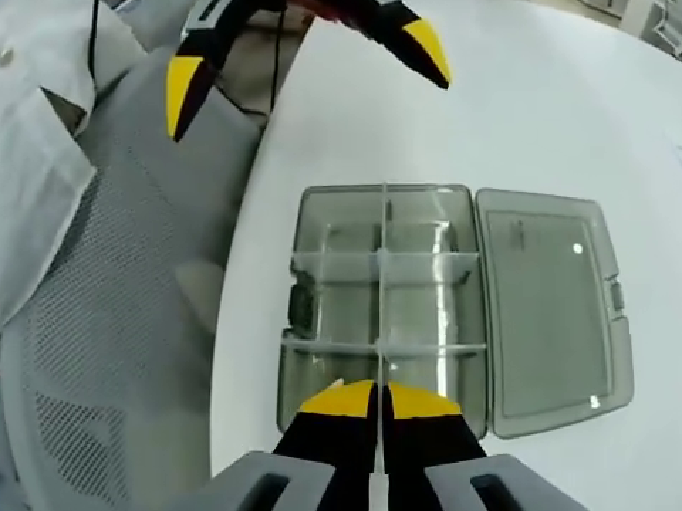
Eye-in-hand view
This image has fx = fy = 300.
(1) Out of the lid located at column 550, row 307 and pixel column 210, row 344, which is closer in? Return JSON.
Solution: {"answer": "lid located at column 550, row 307"}
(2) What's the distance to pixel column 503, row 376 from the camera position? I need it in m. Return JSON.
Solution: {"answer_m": 0.148}
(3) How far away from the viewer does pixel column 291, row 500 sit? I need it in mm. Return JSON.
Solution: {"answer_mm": 47}
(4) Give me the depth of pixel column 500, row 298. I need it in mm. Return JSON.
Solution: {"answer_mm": 168}
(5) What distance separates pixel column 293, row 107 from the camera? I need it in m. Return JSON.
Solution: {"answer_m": 0.317}
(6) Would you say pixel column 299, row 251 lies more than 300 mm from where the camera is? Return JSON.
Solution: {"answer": false}
